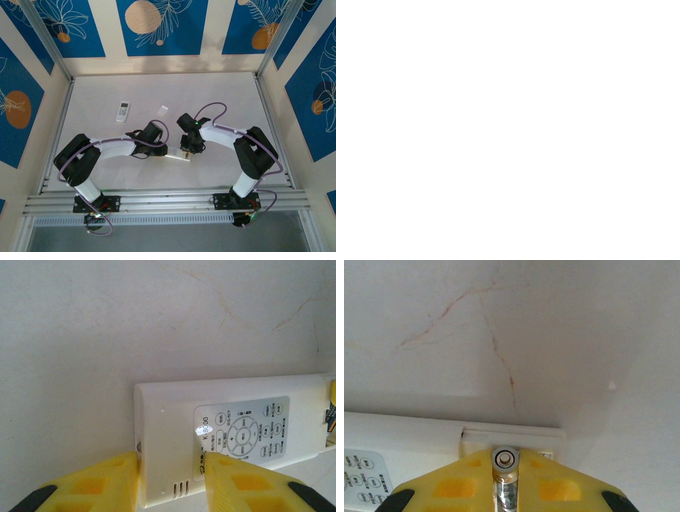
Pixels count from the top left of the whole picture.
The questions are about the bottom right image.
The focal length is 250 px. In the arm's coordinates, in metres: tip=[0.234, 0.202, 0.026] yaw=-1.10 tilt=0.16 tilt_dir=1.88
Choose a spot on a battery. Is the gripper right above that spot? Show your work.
Battery: at (505, 459)
Where the gripper would land: (507, 463)
Offset right in the picture ≈ 0.001 m
Offset up in the picture ≈ 0.008 m
Picture right, in the arm's axes = (cos(yaw), sin(yaw)) = (cos(-1.10), sin(-1.10)) = (0.454, -0.891)
Picture up, in the arm's axes = (-sin(yaw), cos(yaw)) = (0.891, 0.454)
Move = offset right * picture right + offset up * picture up = 0.001 * (0.454, -0.891) + 0.008 * (0.891, 0.454) = (0.008, 0.003) m
New position = tip + move = (0.234, 0.202) + (0.008, 0.003) = (0.242, 0.205) m
Distance to move = sqrt(0.008^2 + 0.003^2) = 0.009 m
Lined up (within 0.02 m)? 0.009 < 0.02, so yes
